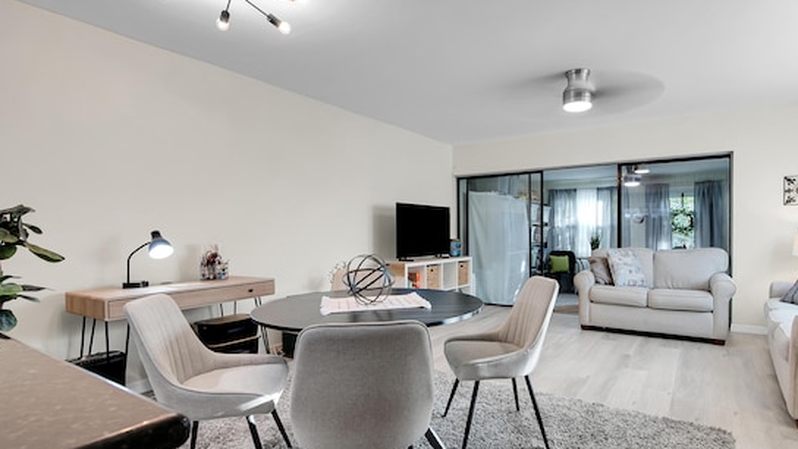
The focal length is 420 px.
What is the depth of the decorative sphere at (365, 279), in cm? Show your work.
Edge pixels: (368, 254), (368, 304)
Physical size ≈ 27.7 cm
Size in the image = 304 - 254 = 50 px
Depth = focal length · physical size / size in the image = 420 · 27.7 / 50 = 232.7 cm
